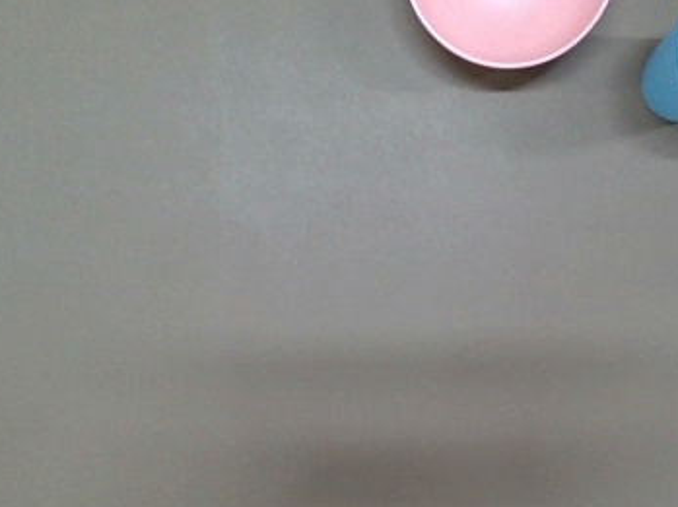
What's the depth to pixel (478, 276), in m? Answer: Maybe 0.538 meters.
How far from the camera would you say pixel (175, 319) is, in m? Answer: Estimated at 0.553 meters.
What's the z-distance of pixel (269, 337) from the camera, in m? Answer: Its depth is about 0.549 meters.
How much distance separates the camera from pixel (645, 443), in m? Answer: 0.534 meters, roughly.
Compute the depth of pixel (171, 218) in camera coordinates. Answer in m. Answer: Somewhere near 0.550 meters.
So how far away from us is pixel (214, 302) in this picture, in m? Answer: Roughly 0.550 meters from the viewpoint.
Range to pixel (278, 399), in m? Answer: Roughly 0.550 meters from the viewpoint.
